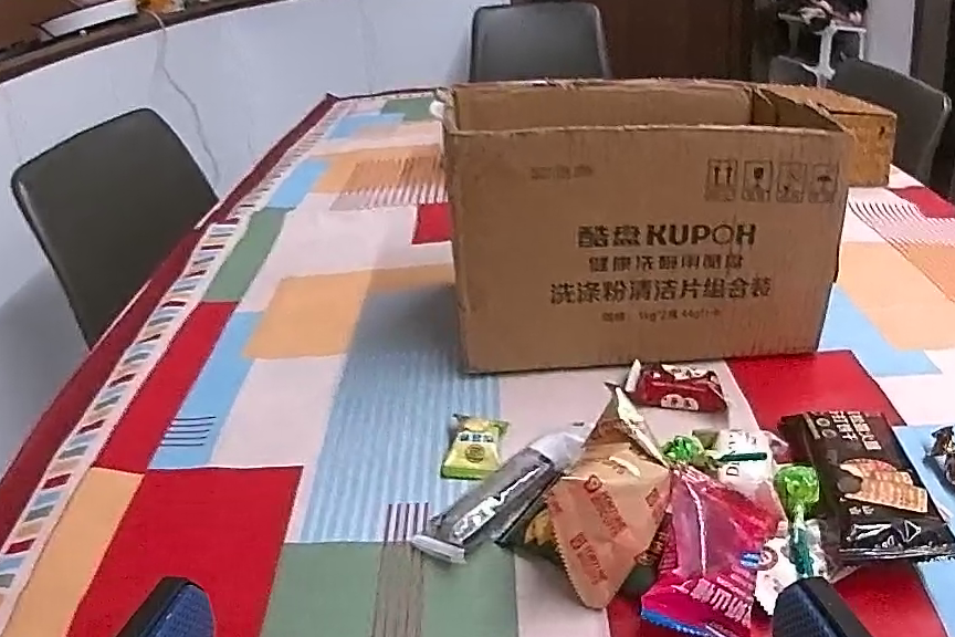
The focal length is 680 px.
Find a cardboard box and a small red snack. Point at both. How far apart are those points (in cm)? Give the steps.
Cardboard box: at (620, 218), depth ≈ 34.6 cm
Small red snack: at (675, 388), depth ≈ 36.3 cm
Offset across the image ≈ 9.5 cm
Depth offset = 36.3 - 34.6 = 1.7 cm
Straight-line distance = √(offset across the image² + depth offset²) = √(9.5² + 1.7²) = 9.7 cm
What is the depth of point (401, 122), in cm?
99.4
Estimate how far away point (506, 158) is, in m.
0.326
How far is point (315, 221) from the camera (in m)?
0.639
